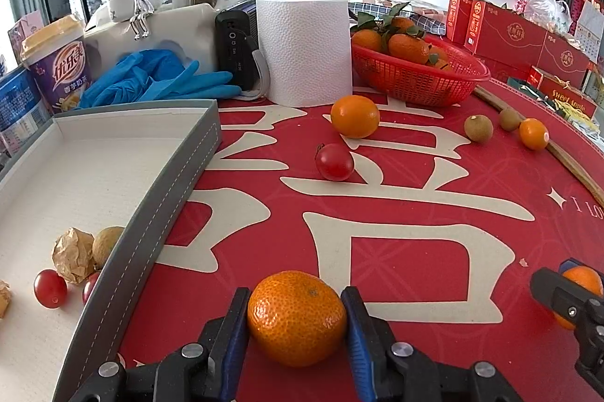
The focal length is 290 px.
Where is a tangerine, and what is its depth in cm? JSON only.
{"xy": [296, 317], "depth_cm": 9.2}
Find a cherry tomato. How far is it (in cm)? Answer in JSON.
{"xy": [334, 161], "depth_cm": 16.7}
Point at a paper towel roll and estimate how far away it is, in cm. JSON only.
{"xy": [302, 46], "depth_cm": 19.8}
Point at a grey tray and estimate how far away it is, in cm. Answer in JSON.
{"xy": [153, 196], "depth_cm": 13.0}
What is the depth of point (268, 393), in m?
0.102
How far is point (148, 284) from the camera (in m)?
0.134
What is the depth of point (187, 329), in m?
0.120
